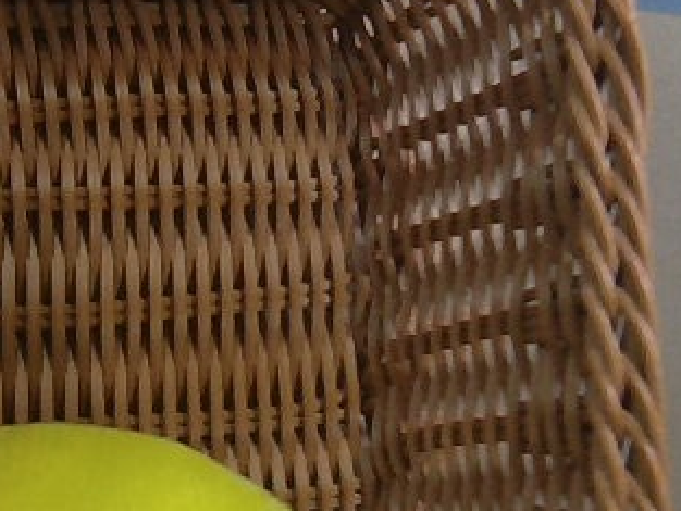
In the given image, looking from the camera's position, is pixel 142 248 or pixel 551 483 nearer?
pixel 551 483

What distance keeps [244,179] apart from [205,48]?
0.103ft

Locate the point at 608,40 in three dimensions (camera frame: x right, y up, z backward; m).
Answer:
(0.051, 0.041, -0.197)

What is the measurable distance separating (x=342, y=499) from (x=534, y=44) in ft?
0.355

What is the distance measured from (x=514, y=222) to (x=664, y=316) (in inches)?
3.36

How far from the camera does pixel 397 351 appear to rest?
0.751ft

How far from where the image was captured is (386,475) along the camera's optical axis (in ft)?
0.754

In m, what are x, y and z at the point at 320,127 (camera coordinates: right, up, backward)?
(-0.005, 0.030, -0.239)

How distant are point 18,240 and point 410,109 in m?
0.091

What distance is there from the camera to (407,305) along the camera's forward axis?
0.227 meters

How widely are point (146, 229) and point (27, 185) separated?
28 mm

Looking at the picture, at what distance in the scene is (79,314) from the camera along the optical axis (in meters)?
0.219

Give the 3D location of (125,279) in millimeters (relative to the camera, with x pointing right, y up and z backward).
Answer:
(-48, -5, -224)

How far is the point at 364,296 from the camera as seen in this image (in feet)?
0.775

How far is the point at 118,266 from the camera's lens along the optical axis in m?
0.224

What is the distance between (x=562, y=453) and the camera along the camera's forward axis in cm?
19.7

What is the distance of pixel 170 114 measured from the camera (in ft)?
0.746

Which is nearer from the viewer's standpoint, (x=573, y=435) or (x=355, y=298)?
(x=573, y=435)

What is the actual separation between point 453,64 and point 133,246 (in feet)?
0.267

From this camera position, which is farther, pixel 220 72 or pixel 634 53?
pixel 220 72

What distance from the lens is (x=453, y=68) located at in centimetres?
22.2
